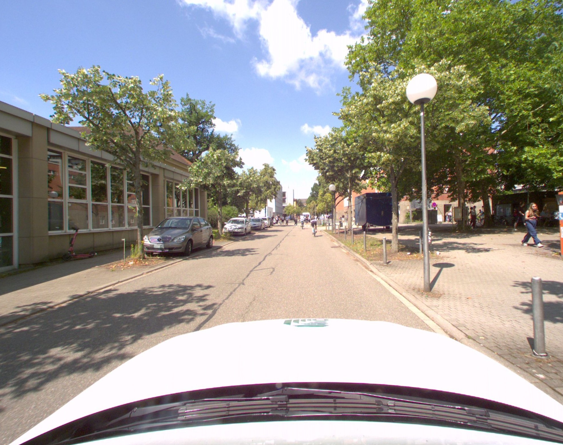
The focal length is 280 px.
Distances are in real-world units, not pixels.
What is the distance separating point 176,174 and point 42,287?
531 inches

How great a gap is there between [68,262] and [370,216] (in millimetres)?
17766

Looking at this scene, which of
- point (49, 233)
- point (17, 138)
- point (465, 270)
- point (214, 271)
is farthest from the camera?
point (49, 233)

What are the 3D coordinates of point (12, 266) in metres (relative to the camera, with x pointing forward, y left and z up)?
(9.30, 8.30, -1.32)

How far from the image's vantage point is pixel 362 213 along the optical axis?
72.1ft

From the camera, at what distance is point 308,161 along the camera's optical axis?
1838cm

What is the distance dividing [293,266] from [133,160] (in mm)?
6555

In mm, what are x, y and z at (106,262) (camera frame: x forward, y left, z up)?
(10150, 6022, -1353)

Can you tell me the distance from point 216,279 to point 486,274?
6.17m

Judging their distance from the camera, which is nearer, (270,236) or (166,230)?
(166,230)

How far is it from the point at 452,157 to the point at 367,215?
22.6 ft

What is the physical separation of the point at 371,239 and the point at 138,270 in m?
10.7

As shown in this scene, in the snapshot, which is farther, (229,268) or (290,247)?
(290,247)

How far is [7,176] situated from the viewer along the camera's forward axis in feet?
31.1

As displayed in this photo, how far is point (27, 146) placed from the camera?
934 centimetres

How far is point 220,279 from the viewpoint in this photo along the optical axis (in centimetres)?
680

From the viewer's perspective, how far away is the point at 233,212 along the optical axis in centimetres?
3653

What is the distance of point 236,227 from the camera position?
22.2m

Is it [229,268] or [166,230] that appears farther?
[166,230]

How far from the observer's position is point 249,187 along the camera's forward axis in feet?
88.0

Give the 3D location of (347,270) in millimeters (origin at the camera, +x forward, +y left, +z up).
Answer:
(7469, -1823, -1299)

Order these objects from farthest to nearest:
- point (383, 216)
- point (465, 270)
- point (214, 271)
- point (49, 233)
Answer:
point (383, 216), point (49, 233), point (214, 271), point (465, 270)

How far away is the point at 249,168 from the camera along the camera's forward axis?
2792 cm
